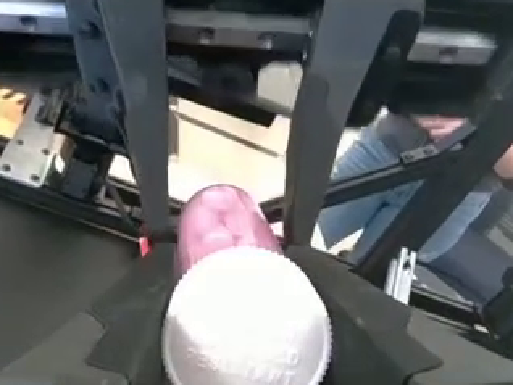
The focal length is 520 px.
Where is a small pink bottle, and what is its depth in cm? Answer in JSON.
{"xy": [247, 326], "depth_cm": 7.5}
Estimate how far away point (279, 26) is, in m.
0.172
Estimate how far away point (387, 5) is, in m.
0.146
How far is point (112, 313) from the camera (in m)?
0.075
